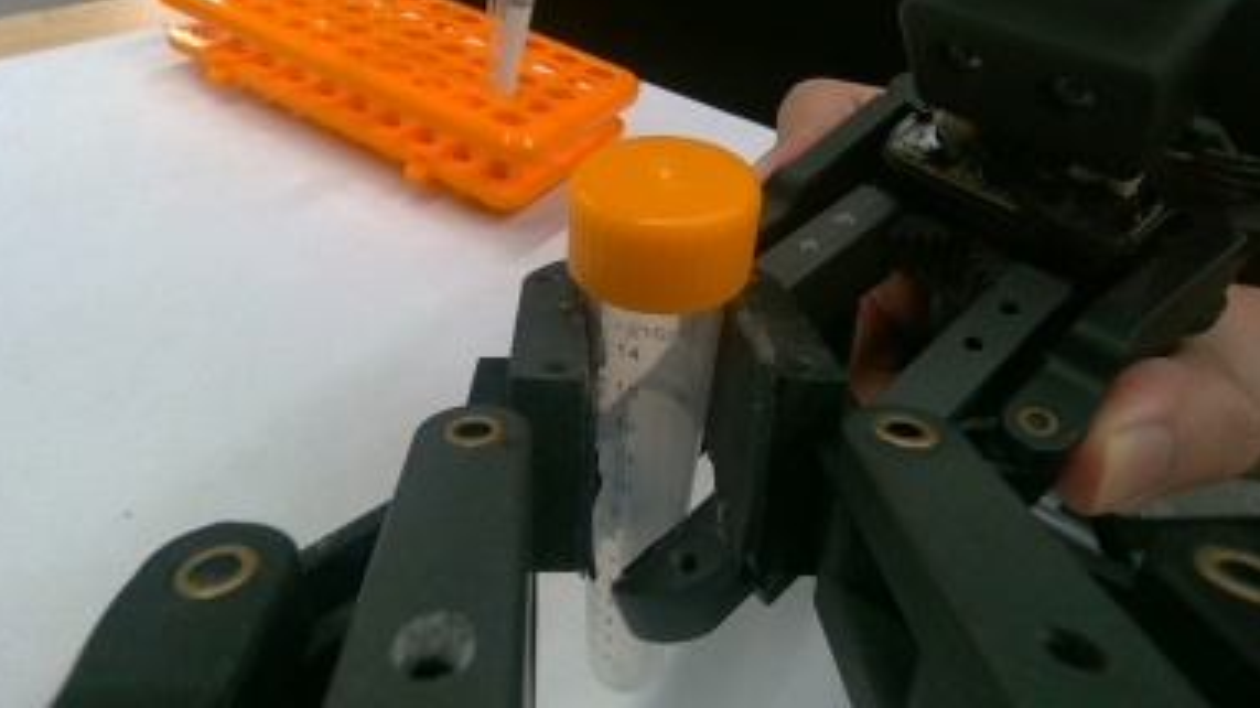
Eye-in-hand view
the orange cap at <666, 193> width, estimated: 2.2 centimetres
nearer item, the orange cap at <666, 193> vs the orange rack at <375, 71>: the orange cap
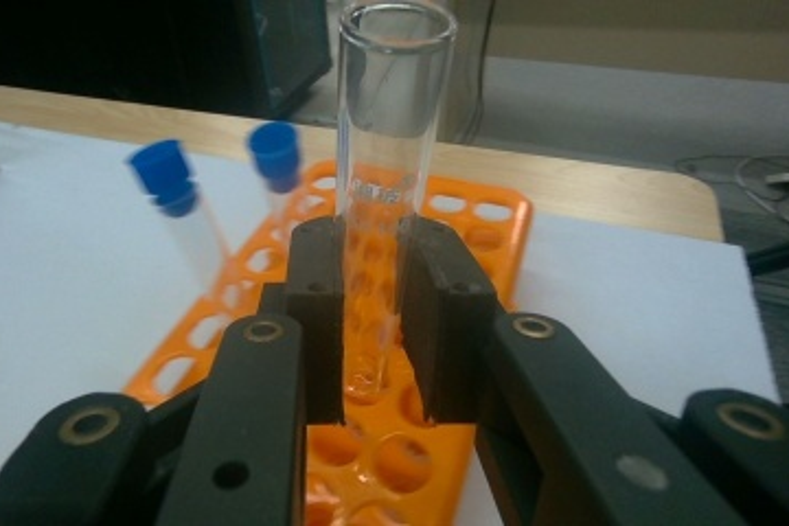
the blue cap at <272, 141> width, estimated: 1.4 centimetres
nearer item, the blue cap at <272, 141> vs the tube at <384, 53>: the tube
